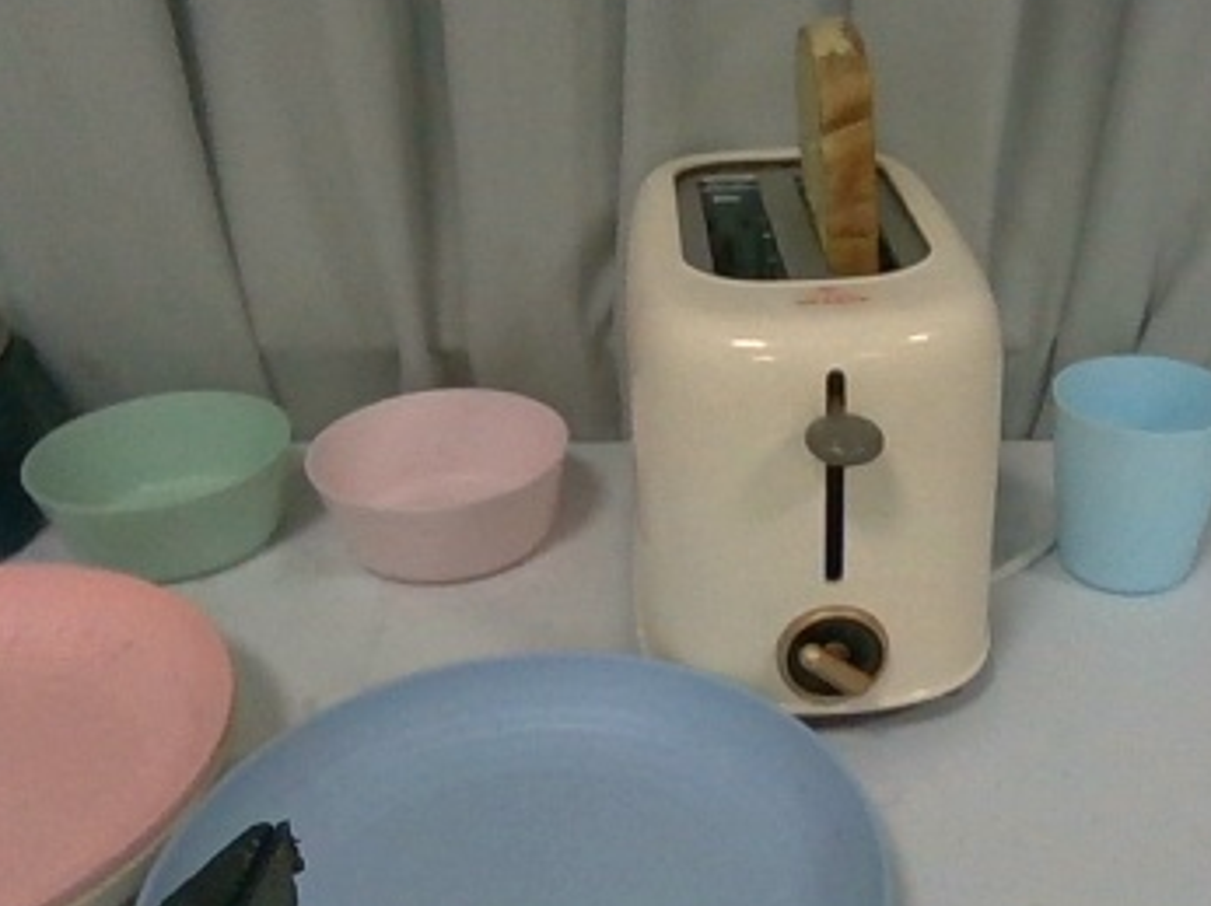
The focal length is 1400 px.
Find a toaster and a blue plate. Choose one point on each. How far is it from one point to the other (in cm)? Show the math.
Toaster: pixel (813, 407), depth: about 44.7 cm
Blue plate: pixel (596, 897), depth: about 44.0 cm
Offset in the image plane: about 17.0 cm
Depth offset = 44.7 - 44.0 = 0.7 cm
Distance = sqrt(offset in the image plane^2 + depth offset^2) = sqrt(17.0^2 + 0.7^2) = 17.0 cm
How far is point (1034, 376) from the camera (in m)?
0.69
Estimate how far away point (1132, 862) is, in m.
0.46
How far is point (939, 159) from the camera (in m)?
0.61
